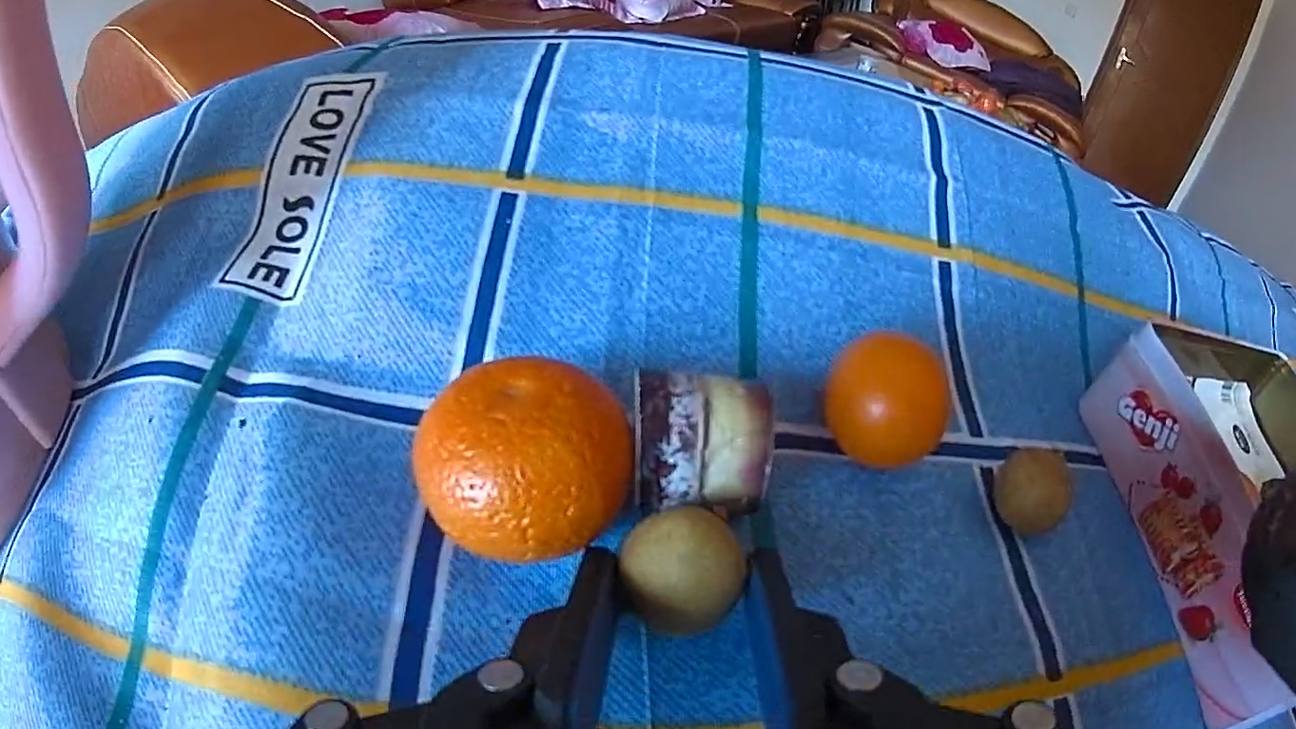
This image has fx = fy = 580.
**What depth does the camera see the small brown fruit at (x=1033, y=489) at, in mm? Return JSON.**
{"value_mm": 142}

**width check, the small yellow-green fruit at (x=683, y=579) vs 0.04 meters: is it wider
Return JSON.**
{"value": false}

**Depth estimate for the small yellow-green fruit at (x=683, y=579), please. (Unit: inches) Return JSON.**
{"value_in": 4}

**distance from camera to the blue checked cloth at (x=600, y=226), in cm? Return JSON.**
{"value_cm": 18}

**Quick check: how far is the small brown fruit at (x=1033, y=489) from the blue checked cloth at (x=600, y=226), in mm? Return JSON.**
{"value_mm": 152}

